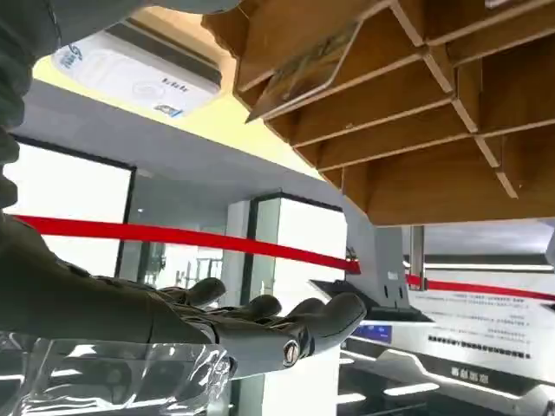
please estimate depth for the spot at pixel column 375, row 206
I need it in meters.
0.271 meters

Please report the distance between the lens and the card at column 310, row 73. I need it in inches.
6.2 inches

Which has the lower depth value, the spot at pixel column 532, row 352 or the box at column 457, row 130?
The box at column 457, row 130

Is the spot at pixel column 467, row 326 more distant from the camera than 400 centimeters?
Yes

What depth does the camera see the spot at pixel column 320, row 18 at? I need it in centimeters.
17.5 centimeters

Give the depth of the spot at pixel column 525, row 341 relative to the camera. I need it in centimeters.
588.2 centimeters

